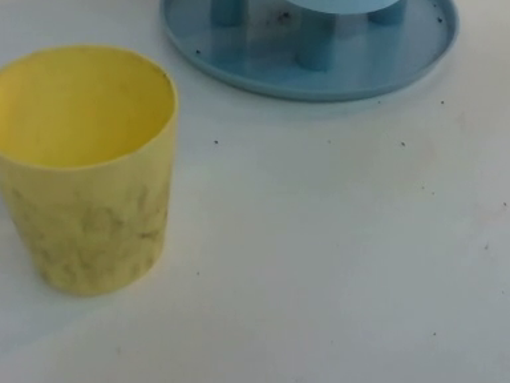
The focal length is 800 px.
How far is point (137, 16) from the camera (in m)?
0.498
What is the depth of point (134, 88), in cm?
33.1
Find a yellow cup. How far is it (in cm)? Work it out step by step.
Pixel: (72, 120)
Endpoints: (49, 49), (144, 273)
Apparent size = sqrt((144 - 49)**2 + (273 - 49)**2) = 243 px
Actual size ~ 10.0 cm
Depth = focal length * actual size / apparent size = 800 * 10.0 / 243 = 32.9 cm
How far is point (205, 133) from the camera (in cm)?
41.9
